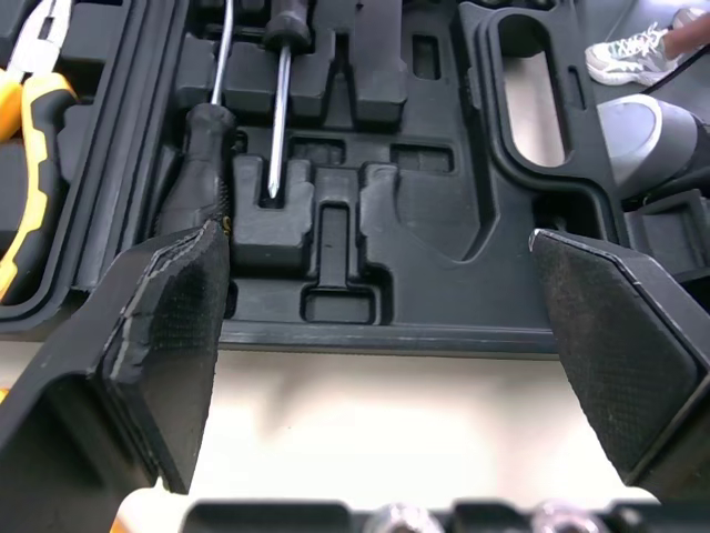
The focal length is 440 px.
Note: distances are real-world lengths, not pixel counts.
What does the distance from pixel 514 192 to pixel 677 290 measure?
0.418ft

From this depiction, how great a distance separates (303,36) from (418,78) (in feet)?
0.192

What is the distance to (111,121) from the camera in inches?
6.73

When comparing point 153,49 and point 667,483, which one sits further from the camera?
point 153,49

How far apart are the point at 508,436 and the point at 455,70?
0.559 feet

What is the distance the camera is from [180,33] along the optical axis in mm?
195

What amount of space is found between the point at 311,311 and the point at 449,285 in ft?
0.168

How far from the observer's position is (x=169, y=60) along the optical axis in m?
0.189

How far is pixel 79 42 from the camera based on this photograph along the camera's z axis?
0.188 meters

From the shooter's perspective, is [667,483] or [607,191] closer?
[667,483]

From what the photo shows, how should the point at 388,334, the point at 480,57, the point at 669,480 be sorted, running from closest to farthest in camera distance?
the point at 669,480 < the point at 388,334 < the point at 480,57

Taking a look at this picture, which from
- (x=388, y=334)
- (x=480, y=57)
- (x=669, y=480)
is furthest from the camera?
(x=480, y=57)

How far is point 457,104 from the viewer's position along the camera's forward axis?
0.675 ft

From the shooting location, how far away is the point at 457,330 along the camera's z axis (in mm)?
148

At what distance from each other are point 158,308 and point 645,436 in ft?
0.243

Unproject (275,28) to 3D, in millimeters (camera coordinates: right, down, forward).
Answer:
(-37, -109, 200)

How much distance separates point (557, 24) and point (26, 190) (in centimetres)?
25.7

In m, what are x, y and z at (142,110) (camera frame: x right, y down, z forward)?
(-0.086, -0.062, 0.175)

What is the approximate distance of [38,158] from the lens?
161 mm

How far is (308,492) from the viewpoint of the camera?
136mm

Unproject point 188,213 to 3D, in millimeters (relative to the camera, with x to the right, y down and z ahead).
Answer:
(-61, -19, 159)

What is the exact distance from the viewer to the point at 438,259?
6.55 inches

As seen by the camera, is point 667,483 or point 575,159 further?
point 575,159
